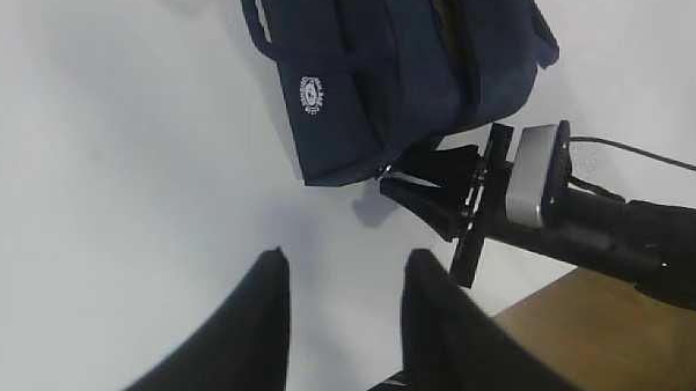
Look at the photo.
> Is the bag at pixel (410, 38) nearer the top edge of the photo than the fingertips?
yes
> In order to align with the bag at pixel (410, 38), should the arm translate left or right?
right
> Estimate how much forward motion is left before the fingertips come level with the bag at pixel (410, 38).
217 mm
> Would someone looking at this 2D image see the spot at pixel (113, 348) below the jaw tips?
yes
